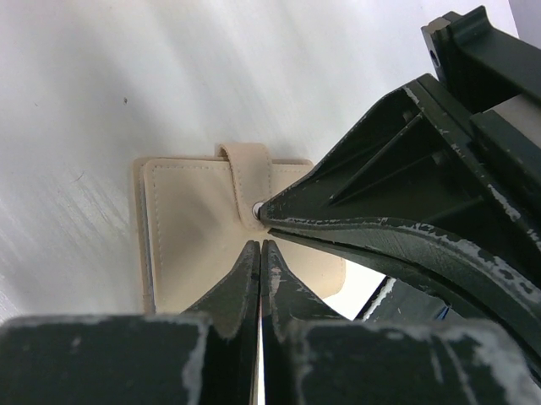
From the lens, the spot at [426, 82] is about 128 millimeters away.
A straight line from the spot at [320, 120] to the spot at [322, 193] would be 91 millimeters long.
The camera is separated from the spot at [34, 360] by 31 millimeters.
